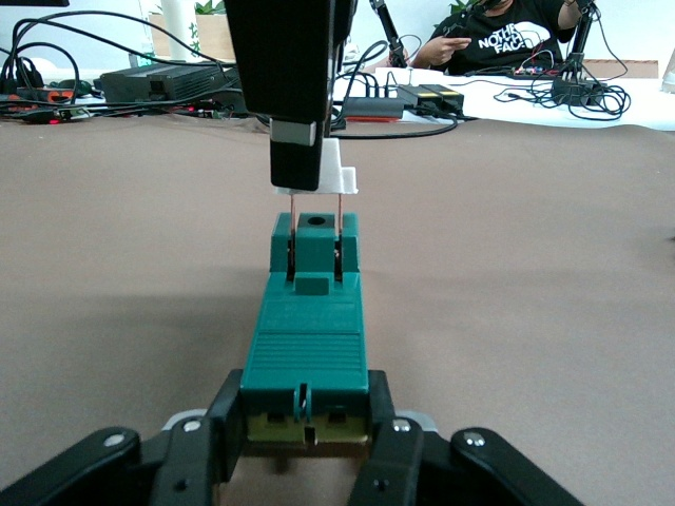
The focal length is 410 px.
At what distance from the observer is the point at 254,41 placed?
0.398ft

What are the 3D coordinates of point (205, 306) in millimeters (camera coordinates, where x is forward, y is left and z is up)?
(219, 73, -26)

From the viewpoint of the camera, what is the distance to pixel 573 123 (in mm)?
622

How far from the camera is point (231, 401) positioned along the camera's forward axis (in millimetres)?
134

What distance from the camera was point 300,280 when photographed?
0.570 ft

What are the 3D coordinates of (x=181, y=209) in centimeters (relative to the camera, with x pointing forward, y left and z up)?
(32.8, 12.8, 3.9)

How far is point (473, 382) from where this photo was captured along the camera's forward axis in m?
0.17

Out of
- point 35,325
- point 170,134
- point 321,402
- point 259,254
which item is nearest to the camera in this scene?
point 321,402

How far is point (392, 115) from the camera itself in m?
0.62

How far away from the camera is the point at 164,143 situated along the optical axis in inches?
19.44

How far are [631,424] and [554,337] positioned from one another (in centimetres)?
5.0

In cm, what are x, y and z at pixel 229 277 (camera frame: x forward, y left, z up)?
(24.3, 6.6, -1.2)

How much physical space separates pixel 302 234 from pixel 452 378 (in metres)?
0.09

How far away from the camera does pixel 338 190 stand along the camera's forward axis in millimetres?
183

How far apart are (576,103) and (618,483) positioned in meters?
0.80

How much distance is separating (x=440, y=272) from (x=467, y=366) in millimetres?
78

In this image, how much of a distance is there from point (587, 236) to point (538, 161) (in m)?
0.18

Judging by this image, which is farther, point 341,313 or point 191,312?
point 191,312

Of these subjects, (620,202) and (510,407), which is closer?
(510,407)

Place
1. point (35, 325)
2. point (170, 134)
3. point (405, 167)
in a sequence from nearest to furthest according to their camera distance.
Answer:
point (35, 325), point (405, 167), point (170, 134)

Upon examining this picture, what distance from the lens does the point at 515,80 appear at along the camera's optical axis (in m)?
1.05

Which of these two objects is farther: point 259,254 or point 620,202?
point 620,202

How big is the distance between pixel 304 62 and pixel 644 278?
23.9 centimetres
